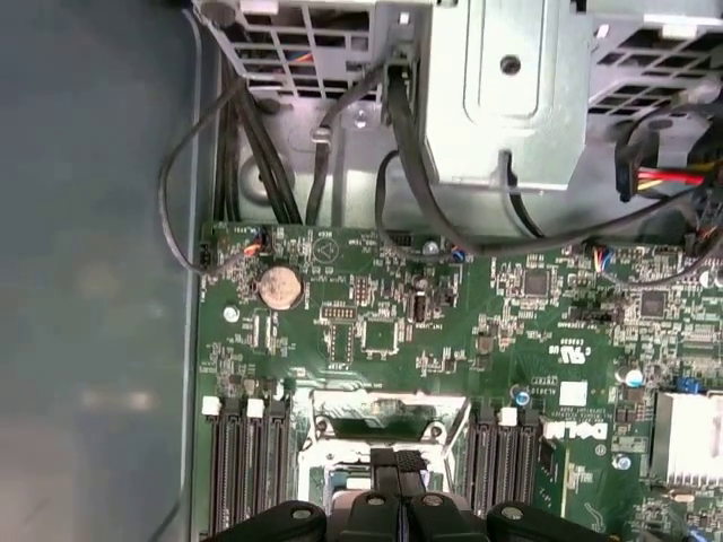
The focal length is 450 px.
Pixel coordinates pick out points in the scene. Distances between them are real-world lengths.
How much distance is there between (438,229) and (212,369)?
0.425 ft

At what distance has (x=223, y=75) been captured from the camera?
0.215 meters

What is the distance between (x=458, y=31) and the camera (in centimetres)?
13.1

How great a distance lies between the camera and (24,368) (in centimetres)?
10.7

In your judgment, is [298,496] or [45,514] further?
[298,496]

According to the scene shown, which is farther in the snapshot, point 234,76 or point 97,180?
point 234,76

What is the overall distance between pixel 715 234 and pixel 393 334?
16.0 cm

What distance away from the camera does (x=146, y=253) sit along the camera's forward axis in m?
0.167

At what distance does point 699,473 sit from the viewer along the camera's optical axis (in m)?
0.209

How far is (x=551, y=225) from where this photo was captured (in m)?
0.228

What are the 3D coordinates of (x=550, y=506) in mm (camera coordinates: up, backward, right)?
(-101, -196, 84)

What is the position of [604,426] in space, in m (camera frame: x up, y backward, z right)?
(-0.073, -0.219, 0.121)

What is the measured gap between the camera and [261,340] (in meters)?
0.217

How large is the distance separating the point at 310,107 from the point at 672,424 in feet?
0.766

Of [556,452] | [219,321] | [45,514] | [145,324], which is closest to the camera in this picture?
[45,514]

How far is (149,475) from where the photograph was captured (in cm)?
18.0

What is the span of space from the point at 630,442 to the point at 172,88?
26.6 cm
